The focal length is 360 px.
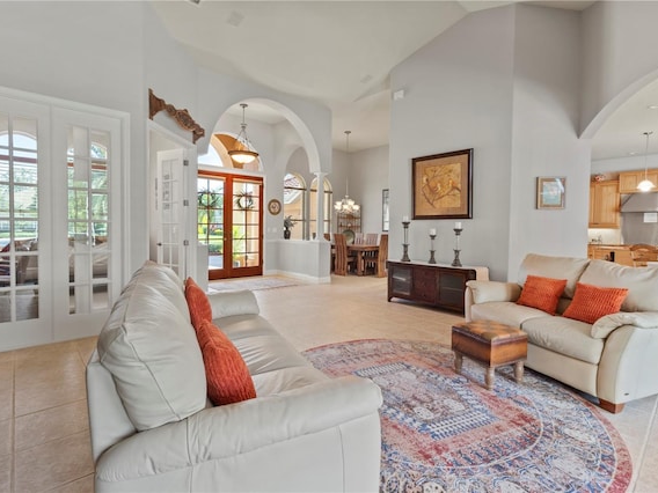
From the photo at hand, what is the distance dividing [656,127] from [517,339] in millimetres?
6800

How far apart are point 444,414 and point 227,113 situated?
303 inches

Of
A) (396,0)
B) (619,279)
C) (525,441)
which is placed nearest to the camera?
(525,441)

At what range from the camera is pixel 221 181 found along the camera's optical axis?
26.8ft

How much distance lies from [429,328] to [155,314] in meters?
3.59

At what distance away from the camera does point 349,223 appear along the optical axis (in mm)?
11504

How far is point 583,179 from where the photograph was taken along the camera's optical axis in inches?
193

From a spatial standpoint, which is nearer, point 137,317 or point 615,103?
point 137,317

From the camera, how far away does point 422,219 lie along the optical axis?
567 cm

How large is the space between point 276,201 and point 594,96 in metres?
6.35

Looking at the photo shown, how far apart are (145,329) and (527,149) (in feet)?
16.4

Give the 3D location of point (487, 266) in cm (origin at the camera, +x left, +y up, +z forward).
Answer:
(-214, -27, 494)

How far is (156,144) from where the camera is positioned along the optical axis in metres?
6.43

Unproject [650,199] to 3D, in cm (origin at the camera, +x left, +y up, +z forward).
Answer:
(-726, 106, 828)

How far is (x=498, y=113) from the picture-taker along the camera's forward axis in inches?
187

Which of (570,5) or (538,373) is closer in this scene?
(538,373)

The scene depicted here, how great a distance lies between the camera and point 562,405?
7.91 feet

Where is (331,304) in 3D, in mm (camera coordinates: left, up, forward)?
(-39, -889, 5486)

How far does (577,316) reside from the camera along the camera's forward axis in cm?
285

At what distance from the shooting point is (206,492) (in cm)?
109

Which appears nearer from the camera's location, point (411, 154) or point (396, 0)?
point (396, 0)

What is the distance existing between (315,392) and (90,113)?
3787 mm

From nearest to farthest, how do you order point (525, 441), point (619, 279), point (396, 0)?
point (525, 441)
point (619, 279)
point (396, 0)
